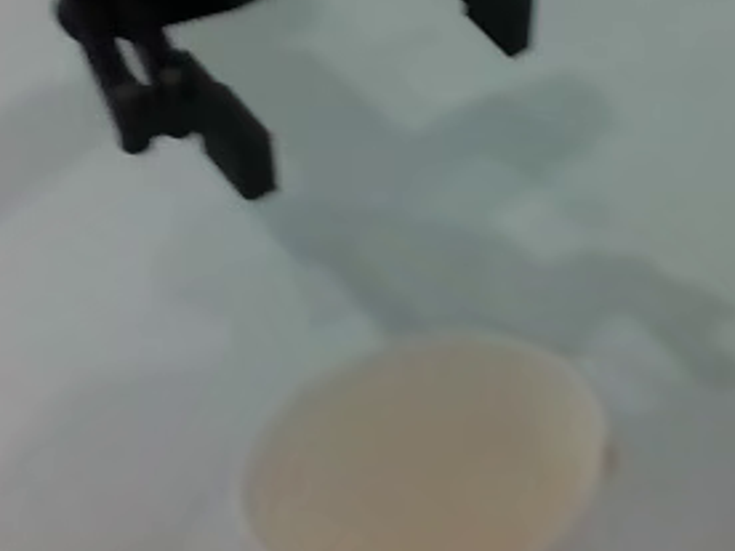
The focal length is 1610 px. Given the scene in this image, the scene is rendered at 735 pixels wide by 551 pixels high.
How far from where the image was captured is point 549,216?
0.55 meters

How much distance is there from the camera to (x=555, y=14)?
0.66m

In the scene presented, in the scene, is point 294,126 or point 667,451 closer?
point 667,451

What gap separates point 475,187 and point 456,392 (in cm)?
23.3

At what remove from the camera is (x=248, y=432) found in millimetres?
499

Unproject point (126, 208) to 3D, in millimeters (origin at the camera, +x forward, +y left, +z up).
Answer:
(613, 90, 25)

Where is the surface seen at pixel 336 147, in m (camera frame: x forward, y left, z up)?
(0.613, 0.012, 0.049)

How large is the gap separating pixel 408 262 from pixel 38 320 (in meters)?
0.13

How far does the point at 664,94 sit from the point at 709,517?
0.21 m

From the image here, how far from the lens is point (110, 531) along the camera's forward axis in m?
0.48

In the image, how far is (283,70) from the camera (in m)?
0.67

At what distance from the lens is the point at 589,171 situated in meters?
0.56

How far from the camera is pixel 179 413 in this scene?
1.687ft

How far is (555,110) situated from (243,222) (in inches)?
4.82

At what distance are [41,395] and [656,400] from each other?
201mm

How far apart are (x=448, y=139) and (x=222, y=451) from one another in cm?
16.3

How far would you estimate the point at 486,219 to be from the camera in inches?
21.82

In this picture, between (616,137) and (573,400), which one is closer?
(573,400)

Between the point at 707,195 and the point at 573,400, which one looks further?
the point at 707,195

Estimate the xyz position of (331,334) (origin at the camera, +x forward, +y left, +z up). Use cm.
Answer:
(52.5, 1.1, -1.9)

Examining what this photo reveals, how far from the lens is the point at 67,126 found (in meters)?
0.68
